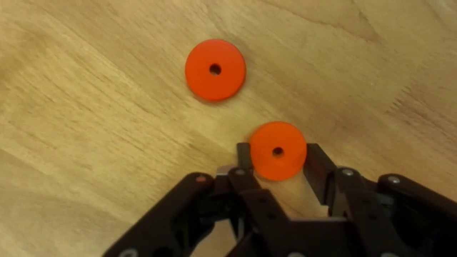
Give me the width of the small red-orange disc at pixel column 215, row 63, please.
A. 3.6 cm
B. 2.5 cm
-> A.
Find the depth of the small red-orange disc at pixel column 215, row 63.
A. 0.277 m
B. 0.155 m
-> B.
